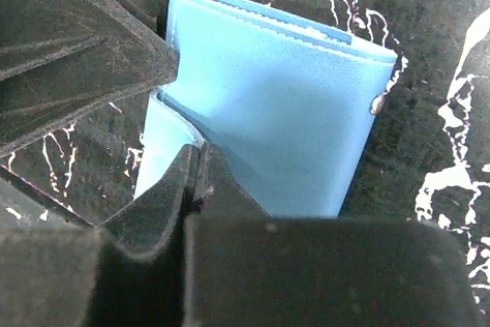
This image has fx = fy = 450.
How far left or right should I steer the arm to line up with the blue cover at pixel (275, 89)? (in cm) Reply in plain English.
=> The sideways correction needed to align the end effector with the blue cover at pixel (275, 89) is 2.5 cm right.
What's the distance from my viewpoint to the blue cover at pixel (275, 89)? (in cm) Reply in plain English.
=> From the viewpoint of this photo, the blue cover at pixel (275, 89) is 14.3 cm away.
